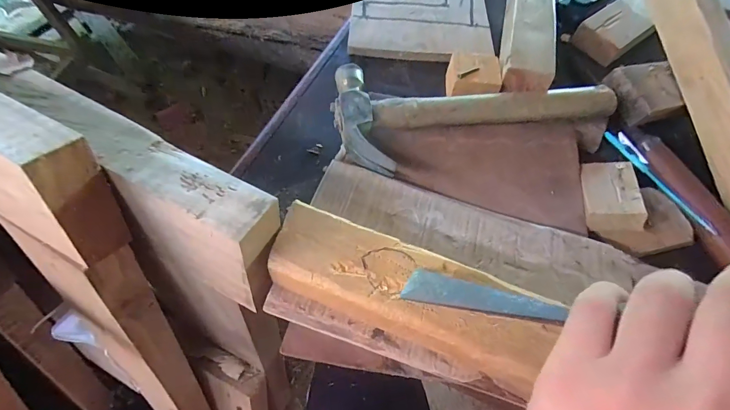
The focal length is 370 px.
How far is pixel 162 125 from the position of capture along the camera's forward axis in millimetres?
1207

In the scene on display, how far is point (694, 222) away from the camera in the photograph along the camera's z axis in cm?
33.2

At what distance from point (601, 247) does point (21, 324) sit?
637mm

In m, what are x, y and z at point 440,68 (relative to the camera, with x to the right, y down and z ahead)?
(0.090, -0.162, 0.434)

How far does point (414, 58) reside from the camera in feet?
1.44

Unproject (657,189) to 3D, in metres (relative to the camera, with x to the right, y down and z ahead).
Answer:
(0.284, -0.015, 0.355)

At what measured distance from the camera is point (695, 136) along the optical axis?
14.80 inches

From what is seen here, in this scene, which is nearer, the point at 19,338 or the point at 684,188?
the point at 684,188

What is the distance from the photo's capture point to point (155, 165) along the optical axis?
0.23 m

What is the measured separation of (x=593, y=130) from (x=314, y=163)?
30.0cm

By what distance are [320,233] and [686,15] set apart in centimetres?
45.0

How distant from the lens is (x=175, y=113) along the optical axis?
4.101ft

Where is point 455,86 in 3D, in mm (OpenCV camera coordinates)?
(95, -124, 383)

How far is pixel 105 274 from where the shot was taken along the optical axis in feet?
0.85

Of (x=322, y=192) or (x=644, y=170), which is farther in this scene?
(x=644, y=170)

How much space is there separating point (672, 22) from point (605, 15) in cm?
8.2

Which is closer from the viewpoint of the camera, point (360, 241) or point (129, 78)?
point (360, 241)

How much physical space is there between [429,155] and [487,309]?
0.589 feet

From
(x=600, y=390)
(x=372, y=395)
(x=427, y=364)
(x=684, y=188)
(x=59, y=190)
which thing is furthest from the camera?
(x=372, y=395)

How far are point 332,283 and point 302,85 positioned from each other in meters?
0.27

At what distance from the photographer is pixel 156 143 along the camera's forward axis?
0.24 m

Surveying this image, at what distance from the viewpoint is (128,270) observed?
27.5 centimetres

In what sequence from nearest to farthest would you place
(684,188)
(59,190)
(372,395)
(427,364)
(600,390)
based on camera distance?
1. (600,390)
2. (59,190)
3. (427,364)
4. (684,188)
5. (372,395)
